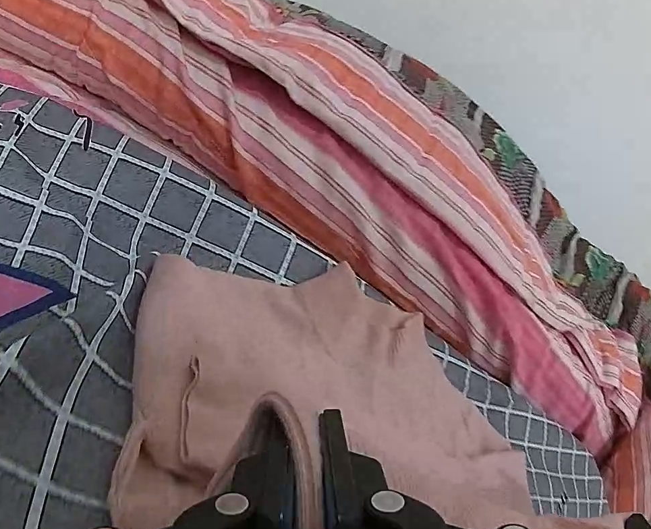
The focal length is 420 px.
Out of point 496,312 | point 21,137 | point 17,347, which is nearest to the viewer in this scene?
point 17,347

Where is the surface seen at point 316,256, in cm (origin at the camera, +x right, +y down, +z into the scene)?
(-0.8, -0.8, 37.8)

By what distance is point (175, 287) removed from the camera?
0.252m

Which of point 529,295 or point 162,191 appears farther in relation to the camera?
point 529,295

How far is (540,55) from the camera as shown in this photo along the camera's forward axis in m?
0.574

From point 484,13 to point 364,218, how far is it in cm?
45.6

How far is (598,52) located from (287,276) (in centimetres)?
69.4

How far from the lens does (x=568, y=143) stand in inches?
24.50

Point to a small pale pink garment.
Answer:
(271, 334)

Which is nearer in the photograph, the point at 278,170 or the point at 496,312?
the point at 278,170

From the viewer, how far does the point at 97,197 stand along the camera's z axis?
27.8cm

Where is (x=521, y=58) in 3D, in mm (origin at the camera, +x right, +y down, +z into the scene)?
(326, -352, 578)

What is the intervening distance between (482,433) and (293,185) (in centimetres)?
32.5

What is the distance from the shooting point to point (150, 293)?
241mm

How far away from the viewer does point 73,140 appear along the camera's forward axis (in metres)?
0.275

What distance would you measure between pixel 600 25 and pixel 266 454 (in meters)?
0.843

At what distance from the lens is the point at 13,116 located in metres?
0.243

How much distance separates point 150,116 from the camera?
364mm
